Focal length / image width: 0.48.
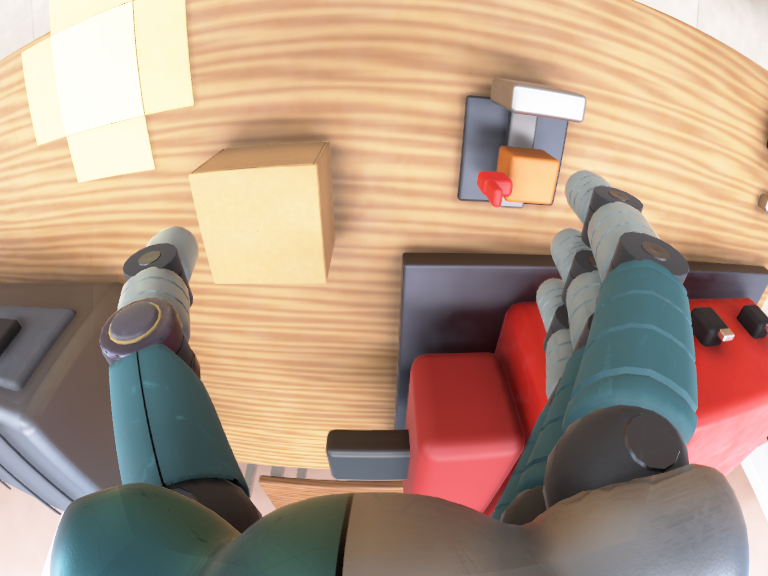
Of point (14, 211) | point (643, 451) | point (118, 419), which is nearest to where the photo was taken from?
point (643, 451)

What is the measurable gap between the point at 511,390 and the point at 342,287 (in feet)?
0.750

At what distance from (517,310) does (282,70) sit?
13.77 inches

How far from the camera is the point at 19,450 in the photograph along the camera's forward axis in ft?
0.838

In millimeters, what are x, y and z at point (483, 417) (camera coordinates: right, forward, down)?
(97, 337, 126)

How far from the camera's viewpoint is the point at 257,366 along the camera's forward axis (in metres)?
0.526

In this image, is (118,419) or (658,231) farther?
(658,231)

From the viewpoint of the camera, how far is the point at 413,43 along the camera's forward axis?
0.285 metres

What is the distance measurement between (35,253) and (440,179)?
1.988 ft

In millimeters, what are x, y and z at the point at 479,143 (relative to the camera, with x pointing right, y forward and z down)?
(93, 333, -140)

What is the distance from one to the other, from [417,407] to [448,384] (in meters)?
0.041

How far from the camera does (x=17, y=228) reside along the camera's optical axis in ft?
1.209

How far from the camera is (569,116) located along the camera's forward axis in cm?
25.3

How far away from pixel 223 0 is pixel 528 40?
28.9 cm

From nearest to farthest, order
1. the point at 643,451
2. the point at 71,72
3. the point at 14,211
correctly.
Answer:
the point at 643,451, the point at 71,72, the point at 14,211

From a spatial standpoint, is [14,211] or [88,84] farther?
[14,211]

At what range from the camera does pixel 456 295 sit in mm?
415

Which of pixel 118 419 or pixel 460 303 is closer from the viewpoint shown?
pixel 118 419

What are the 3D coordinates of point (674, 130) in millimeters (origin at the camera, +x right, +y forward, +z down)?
(344, 316, -186)

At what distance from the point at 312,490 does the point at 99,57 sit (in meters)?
1.253

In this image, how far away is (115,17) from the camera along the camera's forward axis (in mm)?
236

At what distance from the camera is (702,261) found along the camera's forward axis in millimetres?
423

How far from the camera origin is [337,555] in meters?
0.032
